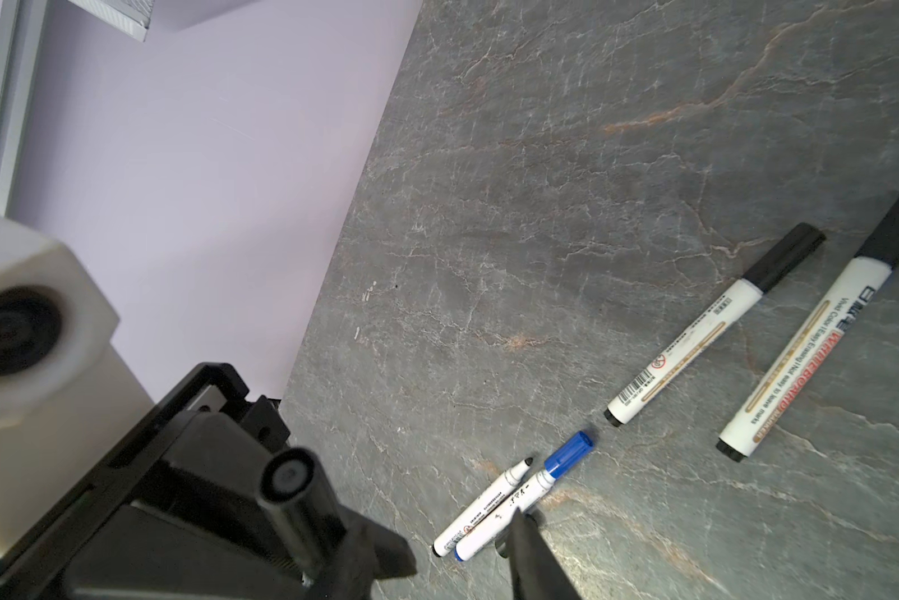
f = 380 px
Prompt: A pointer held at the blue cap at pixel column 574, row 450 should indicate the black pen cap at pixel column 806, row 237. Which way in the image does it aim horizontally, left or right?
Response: right

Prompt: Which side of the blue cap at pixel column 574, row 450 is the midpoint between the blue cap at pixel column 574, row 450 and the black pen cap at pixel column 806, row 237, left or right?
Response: right

